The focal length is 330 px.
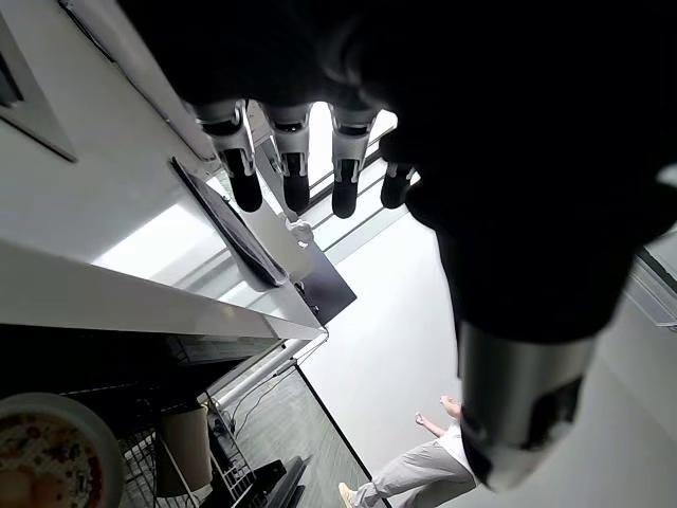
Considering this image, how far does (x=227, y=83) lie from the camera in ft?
0.23

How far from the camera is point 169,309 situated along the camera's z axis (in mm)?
208

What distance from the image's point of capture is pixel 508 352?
0.07m

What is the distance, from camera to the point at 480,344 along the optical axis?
0.250ft

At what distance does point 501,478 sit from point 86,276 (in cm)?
17.2

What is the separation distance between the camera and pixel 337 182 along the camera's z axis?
0.18 metres

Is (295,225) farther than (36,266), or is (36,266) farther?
(295,225)

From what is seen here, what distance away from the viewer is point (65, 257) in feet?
0.42

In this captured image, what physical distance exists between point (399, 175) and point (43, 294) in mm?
160

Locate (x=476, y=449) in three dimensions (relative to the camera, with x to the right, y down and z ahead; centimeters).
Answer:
(3.9, 5.2, 9.9)

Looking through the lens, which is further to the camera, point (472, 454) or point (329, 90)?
point (472, 454)

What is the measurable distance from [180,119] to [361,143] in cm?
74.1

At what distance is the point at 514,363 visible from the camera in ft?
0.25

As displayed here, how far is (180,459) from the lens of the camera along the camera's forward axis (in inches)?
21.46

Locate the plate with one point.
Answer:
[41, 454]

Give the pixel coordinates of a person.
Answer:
[412, 466]

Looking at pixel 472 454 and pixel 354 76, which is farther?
pixel 472 454

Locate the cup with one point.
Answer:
(184, 461)

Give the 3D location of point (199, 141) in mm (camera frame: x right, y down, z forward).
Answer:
(-353, -324, 808)
